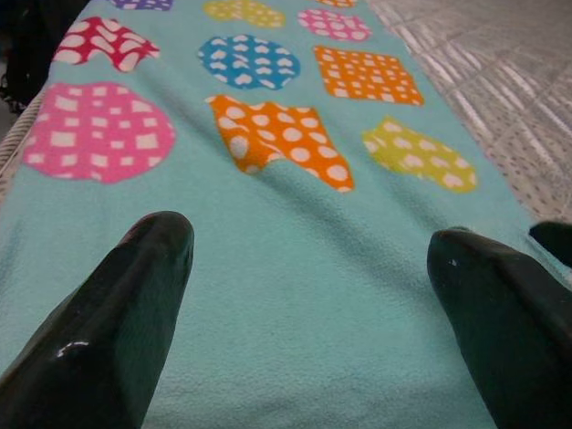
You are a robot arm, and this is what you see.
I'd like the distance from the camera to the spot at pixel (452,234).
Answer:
9.3cm
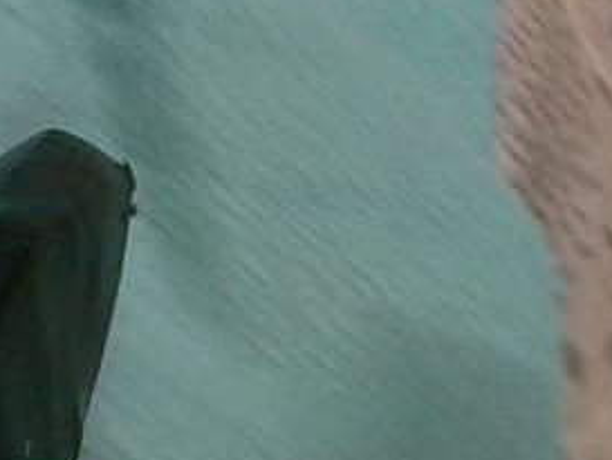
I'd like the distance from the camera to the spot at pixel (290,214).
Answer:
14.3cm
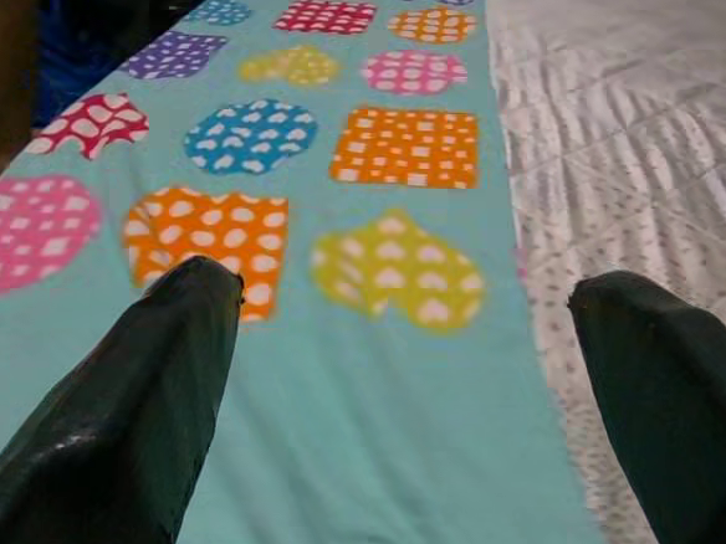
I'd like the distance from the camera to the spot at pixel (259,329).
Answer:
32.8cm
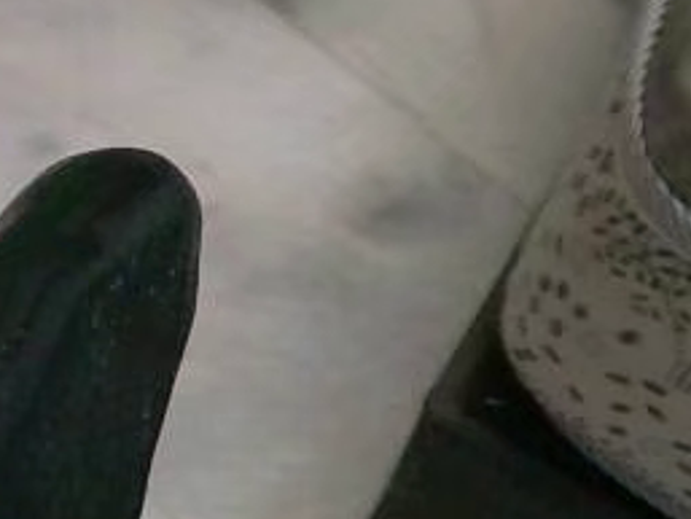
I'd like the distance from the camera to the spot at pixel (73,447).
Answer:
7.6cm
